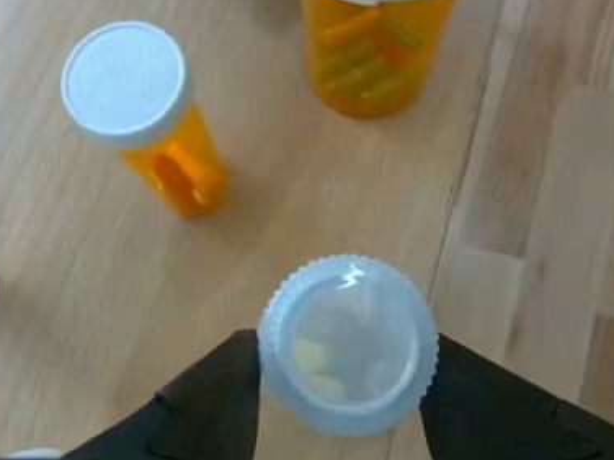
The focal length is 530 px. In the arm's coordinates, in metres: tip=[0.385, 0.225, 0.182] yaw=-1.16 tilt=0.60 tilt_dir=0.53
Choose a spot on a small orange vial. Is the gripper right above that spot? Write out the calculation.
Small orange vial: pixel (126, 90)
Where the gripper would land: (348, 357)
Error right in the picture ≈ -0.044 m
Error up in the picture ≈ 0.054 m
Picture right, in the arm's axes = (cos(yaw), sin(yaw)) = (cos(-1.16), sin(-1.16)) = (0.399, -0.917)
Picture up, in the arm's axes = (-sin(yaw), cos(yaw)) = (0.917, 0.399)
Move = error right × picture right + error up × picture up = -0.044 × (0.399, -0.917) + 0.054 × (0.917, 0.399) = (0.032, 0.062) m
Target = tip + move = (0.385, 0.225) + (0.032, 0.062) = (0.417, 0.287) m
Distance to move = √(0.032² + 0.062²) = 0.070 m
Lined up (within 0.02 m)? 0.070 ≥ 0.02, so no
